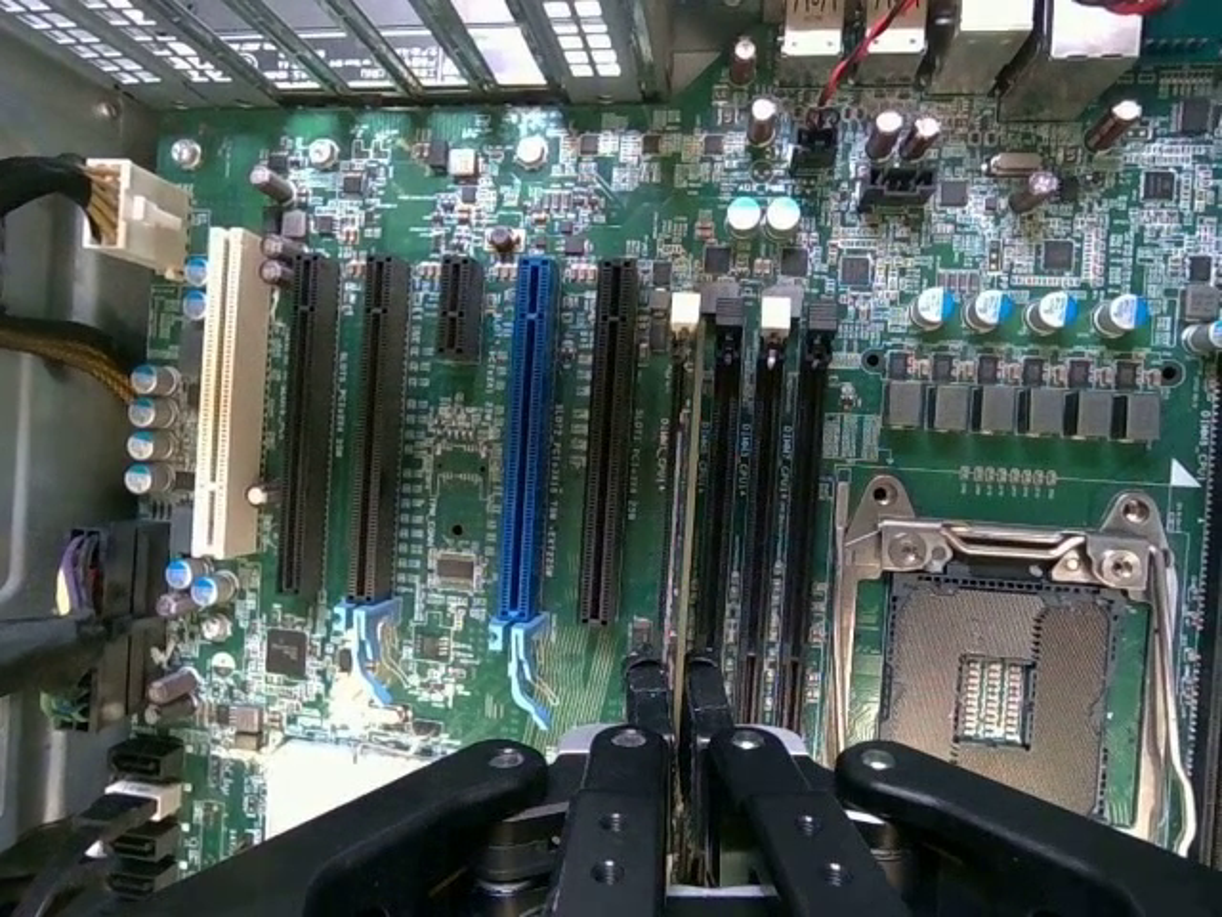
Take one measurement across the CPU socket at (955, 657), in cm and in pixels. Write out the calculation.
Physical span ≈ 7.7 cm
Edge pixels: (832, 651), (1173, 669)
Span in the image = √((1173 - 832)² + (669 - 651)²) = 341 px
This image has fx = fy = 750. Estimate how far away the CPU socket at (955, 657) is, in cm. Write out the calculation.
Distance = focal length · physical span / span in the image = 750 · 7.7 / 341 = 16.9 cm
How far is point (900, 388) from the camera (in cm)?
17.7
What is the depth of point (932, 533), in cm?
17.7
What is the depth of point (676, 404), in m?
0.19
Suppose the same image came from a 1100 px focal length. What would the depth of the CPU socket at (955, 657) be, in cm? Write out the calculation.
Distance = focal length · physical span / span in the image = 1100 · 7.7 / 341 = 24.8 cm
